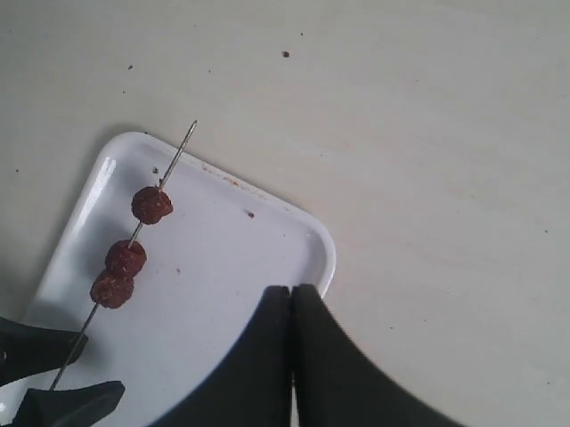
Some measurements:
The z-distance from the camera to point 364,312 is 28.3 cm.
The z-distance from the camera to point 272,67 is 31.3 cm.
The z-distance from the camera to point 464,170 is 27.6 cm.
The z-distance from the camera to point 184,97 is 32.8 cm.
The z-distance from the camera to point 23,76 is 36.7 cm.
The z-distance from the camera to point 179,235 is 31.8 cm.
